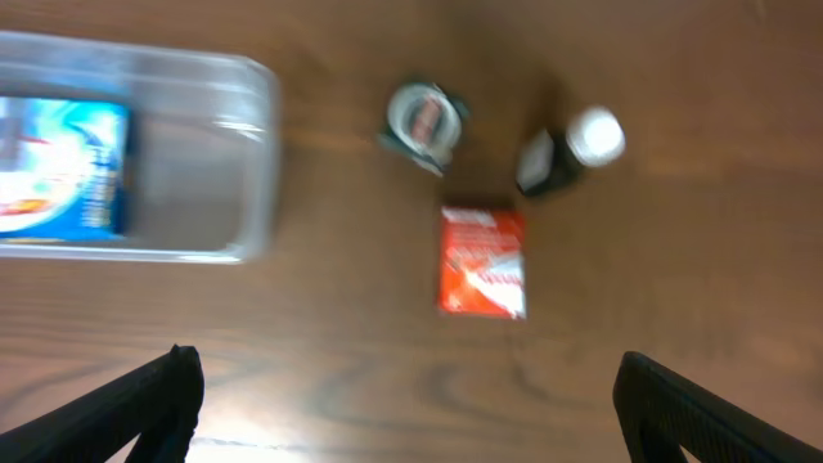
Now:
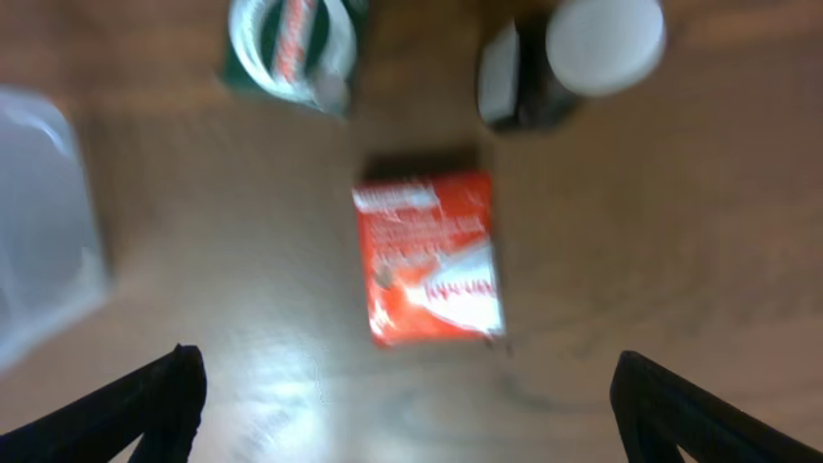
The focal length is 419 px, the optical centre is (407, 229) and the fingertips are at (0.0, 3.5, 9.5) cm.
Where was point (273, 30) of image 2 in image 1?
[415, 116]
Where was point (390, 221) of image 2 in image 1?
[464, 230]
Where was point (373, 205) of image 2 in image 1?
[455, 218]
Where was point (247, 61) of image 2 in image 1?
[399, 129]
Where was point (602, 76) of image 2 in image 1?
[595, 152]
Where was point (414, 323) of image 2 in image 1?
[469, 297]
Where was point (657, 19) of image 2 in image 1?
[621, 135]
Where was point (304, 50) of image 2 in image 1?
[432, 129]
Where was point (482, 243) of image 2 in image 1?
[517, 254]
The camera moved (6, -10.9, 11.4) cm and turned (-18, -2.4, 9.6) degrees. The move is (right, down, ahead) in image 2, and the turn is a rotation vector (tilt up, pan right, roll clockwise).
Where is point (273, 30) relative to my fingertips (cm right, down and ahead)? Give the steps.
In image 1: (415, 116)
Lens distortion: small
Without the rotation = (415, 116) rotated by (18, 2.4, -9.6) degrees = (401, -45)
Parallax in x = 401 - 273 = 128 px
Pixels from centre = 401 - 407 = -6 px
Depth = (focal length * move right - pixels from centre * move ahead) / parallax = (419 * 6 - (-6) * 11.4) / 128 = (2514 - (-68.4)) / 128 = 2582.4 / 128 = 20.2 cm
Right of the camera = (x - centre x) * depth / focal length = (273 - 407) * 20.2 / 419 = -6.5 cm
Down from the camera = (y - centre y) * depth / focal length = (30 - 229) * 20.2 / 419 = -9.6 cm
From the fingertips = (right, down, depth) - fingertips = (-6.5, -9.6, 20.2) - (0.0, 3.5, 9.5) = (-6.5, -13.1, 10.7) cm
Between the fingers? no
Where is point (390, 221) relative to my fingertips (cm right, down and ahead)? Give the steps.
In image 1: (464, 230)
Lens distortion: small
Without the rotation = (464, 230) rotated by (18, 2.4, -9.6) degrees = (473, 82)
Parallax in y = 82 - 221 = -139 px
Pixels from centre = 82 - 229 = -147 px
Depth = (focal length * move down - pixels from centre * move ahead) / parallax = (419 * (-10.9) - (-147) * 11.4) / (-139) = (-4567.1 - (-1675.8)) / (-139) = -2891.3 / (-139) = 20.8 cm
Right of the camera = (x - centre x) * depth / focal length = (390 - 407) * 20.8 / 419 = -0.8 cm
Down from the camera = (y - centre y) * depth / focal length = (221 - 229) * 20.8 / 419 = -0.4 cm
From the fingertips = (right, down, depth) - fingertips = (-0.8, -0.4, 20.8) - (0.0, 3.5, 9.5) = (-0.8, -3.9, 11.3) cm
Between the fingers? no
